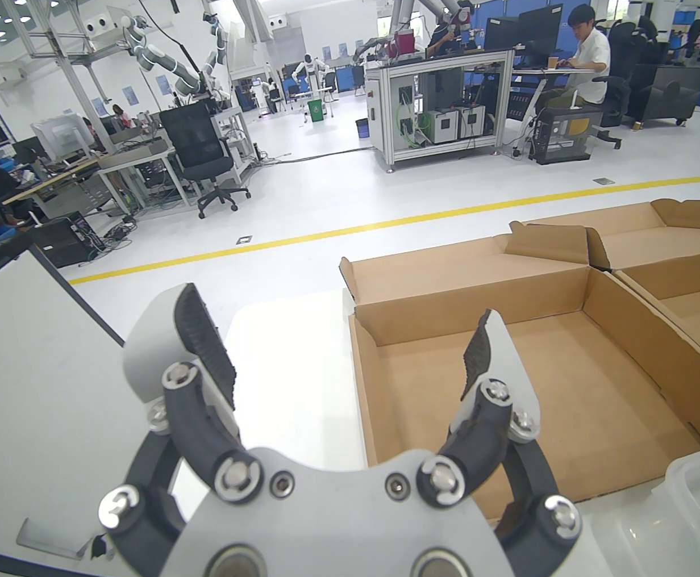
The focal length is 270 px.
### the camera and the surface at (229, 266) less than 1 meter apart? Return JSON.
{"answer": false}

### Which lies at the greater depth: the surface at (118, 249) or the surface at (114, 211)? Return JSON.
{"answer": "surface at (114, 211)"}

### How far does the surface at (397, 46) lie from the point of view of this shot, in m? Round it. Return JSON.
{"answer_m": 2.5}

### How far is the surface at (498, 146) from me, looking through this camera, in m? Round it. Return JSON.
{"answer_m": 2.9}

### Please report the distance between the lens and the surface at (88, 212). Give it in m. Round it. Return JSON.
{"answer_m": 3.3}

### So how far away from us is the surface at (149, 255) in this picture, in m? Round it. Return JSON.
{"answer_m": 2.4}

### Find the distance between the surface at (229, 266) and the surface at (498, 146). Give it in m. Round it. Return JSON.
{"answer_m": 2.9}

